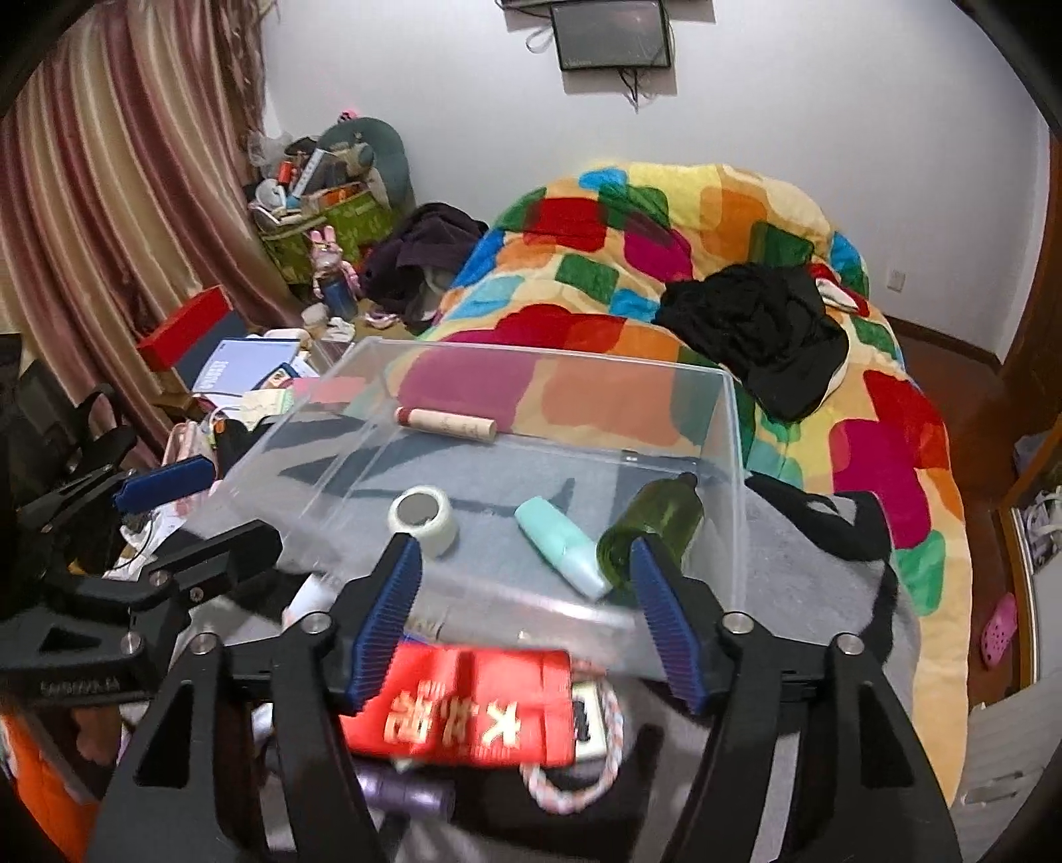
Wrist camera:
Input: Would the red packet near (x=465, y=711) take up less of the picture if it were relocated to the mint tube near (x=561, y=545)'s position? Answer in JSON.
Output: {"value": "yes"}
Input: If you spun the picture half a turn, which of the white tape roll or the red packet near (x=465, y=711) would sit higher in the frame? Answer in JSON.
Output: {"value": "the red packet"}
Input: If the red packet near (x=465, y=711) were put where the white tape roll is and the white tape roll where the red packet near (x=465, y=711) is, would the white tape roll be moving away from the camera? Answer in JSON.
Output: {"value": "no"}
